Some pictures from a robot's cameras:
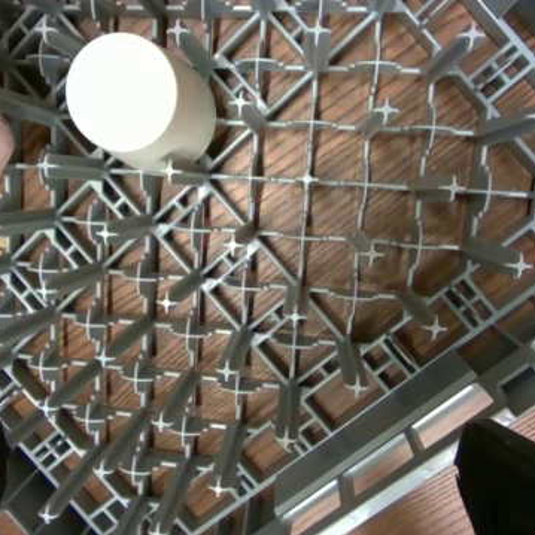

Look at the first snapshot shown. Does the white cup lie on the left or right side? left
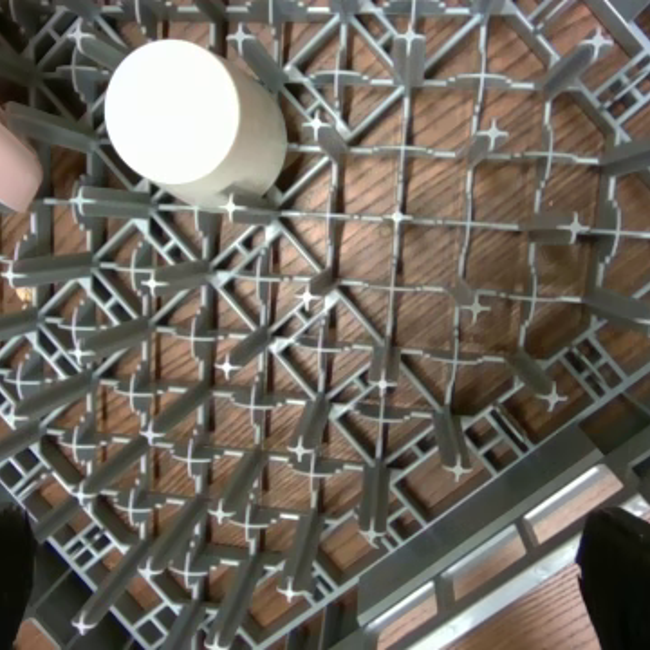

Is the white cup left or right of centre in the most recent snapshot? left
